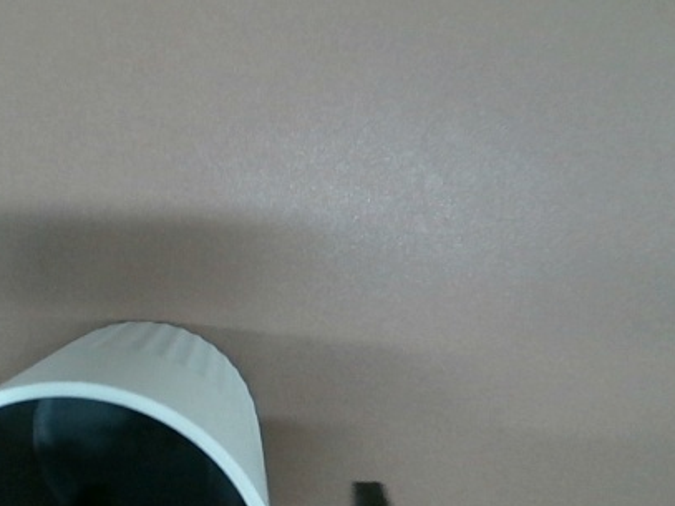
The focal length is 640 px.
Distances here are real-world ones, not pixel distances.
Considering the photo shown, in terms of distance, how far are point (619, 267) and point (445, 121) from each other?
0.07m

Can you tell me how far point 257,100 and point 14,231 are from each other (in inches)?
3.35

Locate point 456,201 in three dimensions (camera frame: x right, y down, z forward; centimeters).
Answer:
(3.7, -1.6, 20.7)

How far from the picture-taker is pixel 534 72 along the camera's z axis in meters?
0.21

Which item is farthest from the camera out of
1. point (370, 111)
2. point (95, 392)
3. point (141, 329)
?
point (370, 111)

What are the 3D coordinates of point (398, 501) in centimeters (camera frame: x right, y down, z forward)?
(2.0, 8.2, 21.1)

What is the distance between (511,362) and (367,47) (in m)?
0.11

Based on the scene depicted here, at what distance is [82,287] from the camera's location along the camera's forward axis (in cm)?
19.2

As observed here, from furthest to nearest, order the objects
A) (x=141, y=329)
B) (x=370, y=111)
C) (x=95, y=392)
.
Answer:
(x=370, y=111)
(x=141, y=329)
(x=95, y=392)

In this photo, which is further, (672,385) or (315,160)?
(672,385)

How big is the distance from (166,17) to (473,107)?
9.8cm

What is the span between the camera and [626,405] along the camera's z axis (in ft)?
0.72

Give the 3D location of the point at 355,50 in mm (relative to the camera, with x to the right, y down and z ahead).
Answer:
(5, -62, 200)

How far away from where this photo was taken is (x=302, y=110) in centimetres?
19.9

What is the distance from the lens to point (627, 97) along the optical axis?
0.699ft

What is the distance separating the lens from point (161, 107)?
19.3 centimetres

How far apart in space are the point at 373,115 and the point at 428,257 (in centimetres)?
4.8

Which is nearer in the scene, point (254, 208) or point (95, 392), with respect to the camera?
point (95, 392)

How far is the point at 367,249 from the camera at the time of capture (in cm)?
20.4

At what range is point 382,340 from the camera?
0.21 meters

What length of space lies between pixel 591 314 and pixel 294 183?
0.10m

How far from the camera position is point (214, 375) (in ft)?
0.54
